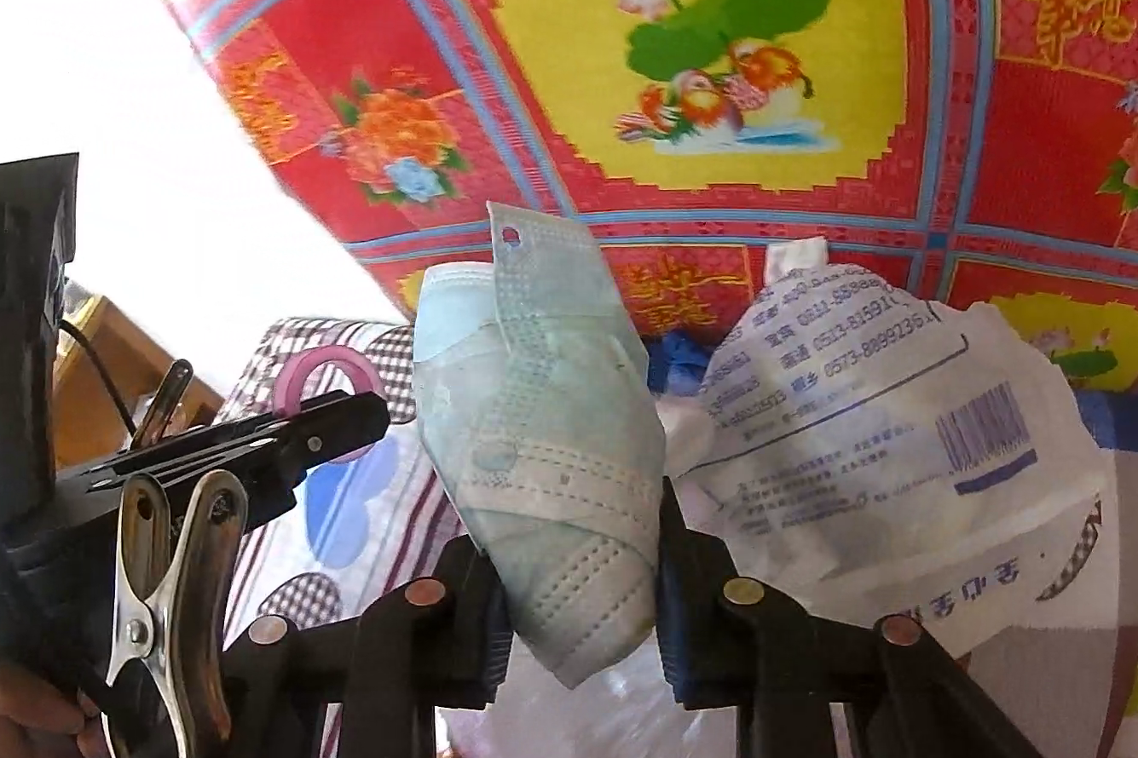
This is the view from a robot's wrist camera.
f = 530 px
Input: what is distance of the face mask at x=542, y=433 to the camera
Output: It's roughly 10.0 cm from the lens.
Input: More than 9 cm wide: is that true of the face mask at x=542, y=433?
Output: No
